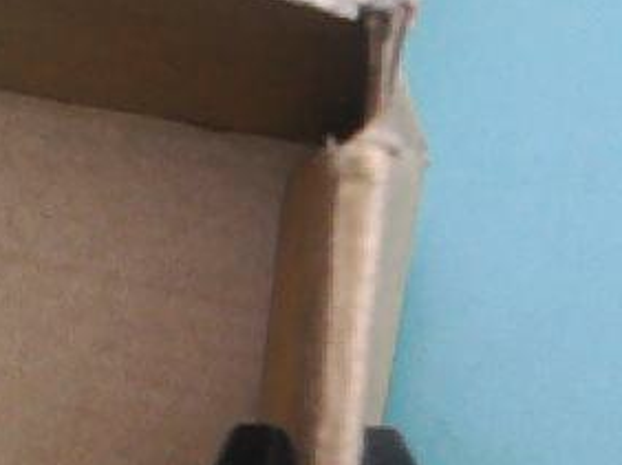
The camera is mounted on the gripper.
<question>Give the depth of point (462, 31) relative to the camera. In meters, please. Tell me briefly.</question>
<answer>Around 0.231 metres.</answer>
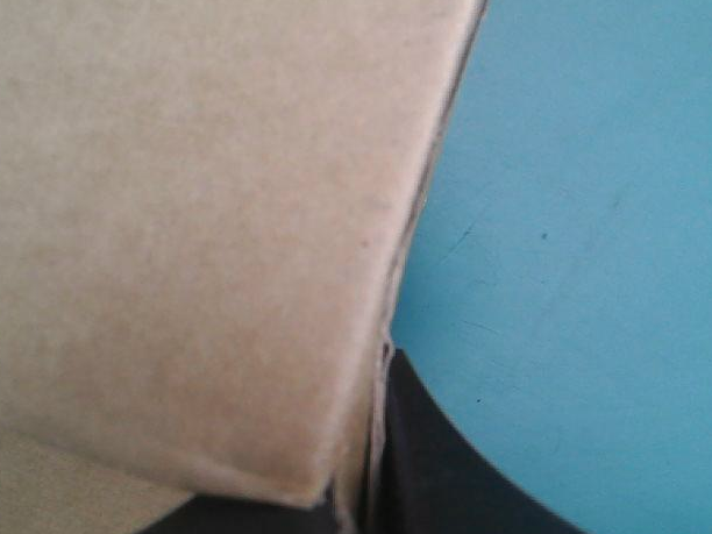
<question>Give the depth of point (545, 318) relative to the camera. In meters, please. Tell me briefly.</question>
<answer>Around 0.286 metres.</answer>
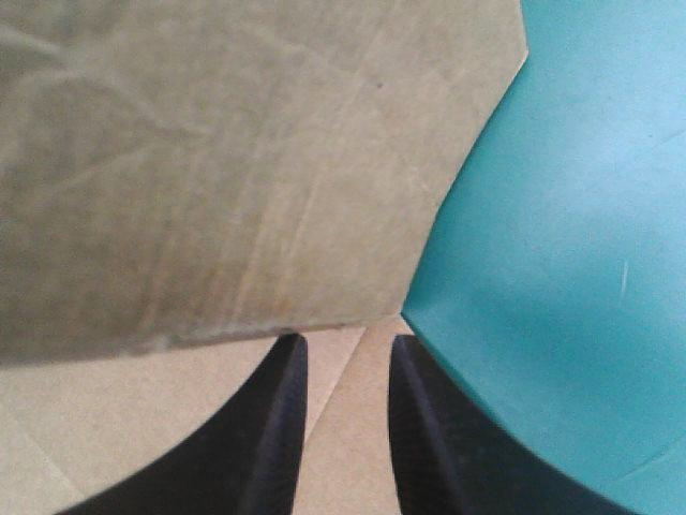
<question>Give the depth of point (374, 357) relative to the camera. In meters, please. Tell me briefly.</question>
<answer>Around 0.201 metres.</answer>
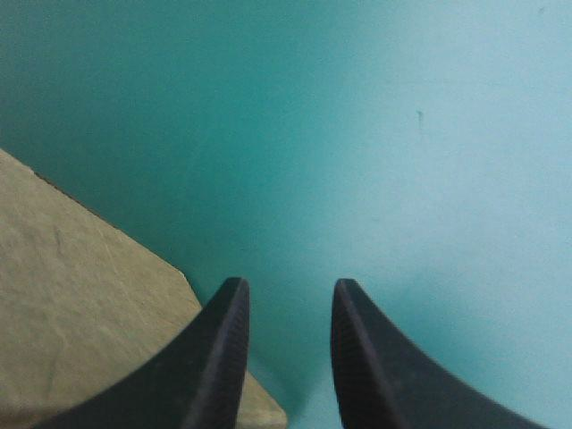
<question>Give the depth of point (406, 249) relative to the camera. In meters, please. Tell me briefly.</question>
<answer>Around 0.241 metres.</answer>
